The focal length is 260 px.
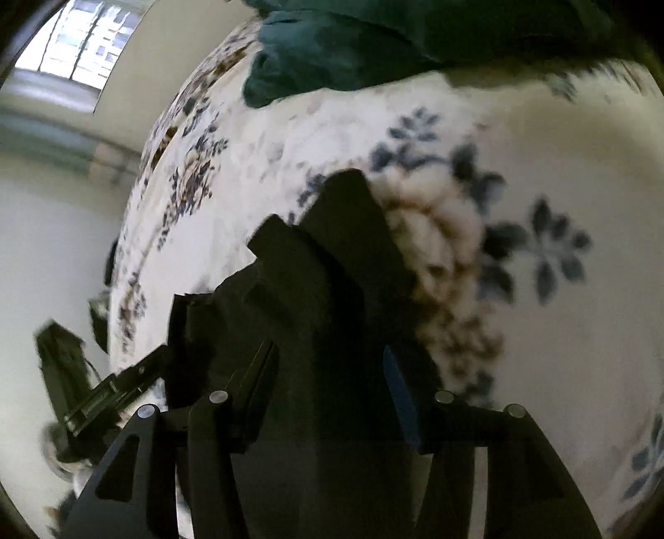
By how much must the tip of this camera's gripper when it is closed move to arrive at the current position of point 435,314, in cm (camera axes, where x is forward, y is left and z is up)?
(1.7, -6.3, 1.8)

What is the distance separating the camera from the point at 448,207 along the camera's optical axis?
0.485 ft

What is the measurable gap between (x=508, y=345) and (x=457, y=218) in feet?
0.27

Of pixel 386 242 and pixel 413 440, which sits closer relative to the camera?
pixel 413 440

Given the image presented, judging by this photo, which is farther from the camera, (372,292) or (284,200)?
(284,200)

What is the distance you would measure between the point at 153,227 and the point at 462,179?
585 millimetres

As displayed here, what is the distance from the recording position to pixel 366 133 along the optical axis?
0.19 meters

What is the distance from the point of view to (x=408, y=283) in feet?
0.52

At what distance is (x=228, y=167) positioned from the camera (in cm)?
31.7

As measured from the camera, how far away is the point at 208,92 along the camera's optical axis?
17.67 inches

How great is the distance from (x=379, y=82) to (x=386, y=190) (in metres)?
0.13

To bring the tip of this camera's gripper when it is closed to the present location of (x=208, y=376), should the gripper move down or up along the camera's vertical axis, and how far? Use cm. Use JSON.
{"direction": "down", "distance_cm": 5.0}

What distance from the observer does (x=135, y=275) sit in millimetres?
504

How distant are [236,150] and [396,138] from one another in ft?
0.79

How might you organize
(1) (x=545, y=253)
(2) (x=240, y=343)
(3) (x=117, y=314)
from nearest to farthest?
(1) (x=545, y=253), (2) (x=240, y=343), (3) (x=117, y=314)

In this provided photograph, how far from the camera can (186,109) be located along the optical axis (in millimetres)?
520

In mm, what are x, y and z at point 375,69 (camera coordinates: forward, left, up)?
(173, -42, 196)

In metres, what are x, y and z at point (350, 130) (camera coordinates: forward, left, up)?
(0.202, -0.018, 0.137)

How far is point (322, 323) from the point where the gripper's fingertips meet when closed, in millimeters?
19

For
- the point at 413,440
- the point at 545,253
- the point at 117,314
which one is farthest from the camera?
the point at 117,314

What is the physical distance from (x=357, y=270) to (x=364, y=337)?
1.49 inches

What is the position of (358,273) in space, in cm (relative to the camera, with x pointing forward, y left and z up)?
(14.5, -1.6, 0.7)

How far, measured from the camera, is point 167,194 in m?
0.46

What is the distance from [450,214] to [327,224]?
78mm

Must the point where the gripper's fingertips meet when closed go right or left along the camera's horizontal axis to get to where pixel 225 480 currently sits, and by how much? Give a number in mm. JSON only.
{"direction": "left", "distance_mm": 26}

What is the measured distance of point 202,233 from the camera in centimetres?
32.5

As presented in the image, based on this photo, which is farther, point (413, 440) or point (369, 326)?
point (369, 326)
